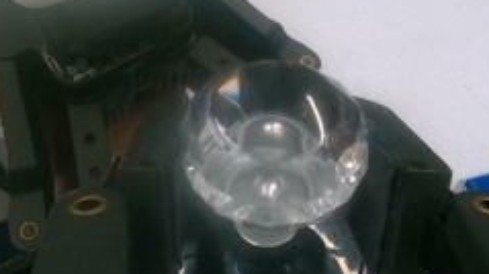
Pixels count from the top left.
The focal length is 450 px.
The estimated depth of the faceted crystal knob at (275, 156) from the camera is 7.5 cm.
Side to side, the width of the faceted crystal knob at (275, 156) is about 3.2 cm.
